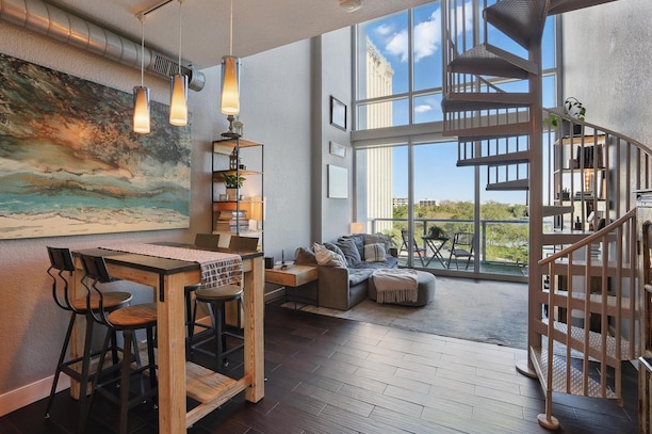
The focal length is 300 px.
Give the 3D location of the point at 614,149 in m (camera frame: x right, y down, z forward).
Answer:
(2.98, -0.69, 3.15)

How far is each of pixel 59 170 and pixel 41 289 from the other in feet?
2.76

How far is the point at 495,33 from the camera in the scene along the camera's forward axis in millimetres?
5301

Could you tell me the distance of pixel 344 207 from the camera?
6.19 m

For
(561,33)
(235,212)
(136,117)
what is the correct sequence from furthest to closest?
(561,33), (235,212), (136,117)

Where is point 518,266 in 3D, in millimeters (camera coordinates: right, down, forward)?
(3451, 877, 5487)

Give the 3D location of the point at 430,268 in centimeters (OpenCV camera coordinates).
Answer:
(208, 101, 605)

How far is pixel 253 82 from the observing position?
397 cm

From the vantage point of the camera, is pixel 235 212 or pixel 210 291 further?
pixel 235 212

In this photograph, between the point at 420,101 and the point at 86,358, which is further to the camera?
the point at 420,101

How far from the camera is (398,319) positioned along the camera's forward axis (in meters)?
3.60

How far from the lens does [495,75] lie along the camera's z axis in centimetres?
281

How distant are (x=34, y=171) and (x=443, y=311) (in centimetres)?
415

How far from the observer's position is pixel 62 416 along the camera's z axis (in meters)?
1.93

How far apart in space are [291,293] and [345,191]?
2.61 meters

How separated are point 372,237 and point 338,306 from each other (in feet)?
6.94

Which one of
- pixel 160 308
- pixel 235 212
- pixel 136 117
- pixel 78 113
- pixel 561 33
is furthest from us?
pixel 561 33

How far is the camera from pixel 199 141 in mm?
3263

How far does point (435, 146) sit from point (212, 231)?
15.0 feet

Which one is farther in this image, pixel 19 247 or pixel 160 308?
pixel 19 247

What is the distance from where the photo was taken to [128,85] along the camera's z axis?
2.56m

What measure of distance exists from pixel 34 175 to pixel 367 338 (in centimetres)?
298

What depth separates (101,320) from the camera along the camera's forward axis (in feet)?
5.58
